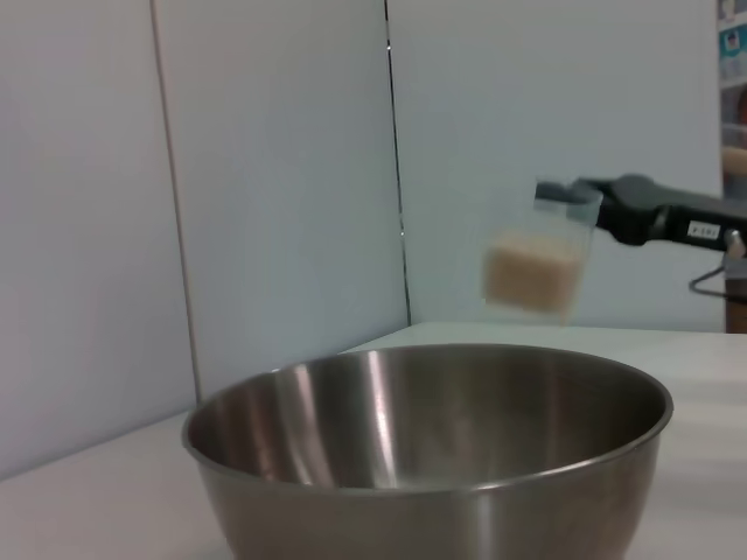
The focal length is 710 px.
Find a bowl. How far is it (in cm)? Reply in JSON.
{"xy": [433, 448], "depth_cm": 43.1}
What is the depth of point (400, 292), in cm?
98.5
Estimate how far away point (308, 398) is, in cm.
42.2
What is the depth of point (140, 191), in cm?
61.6
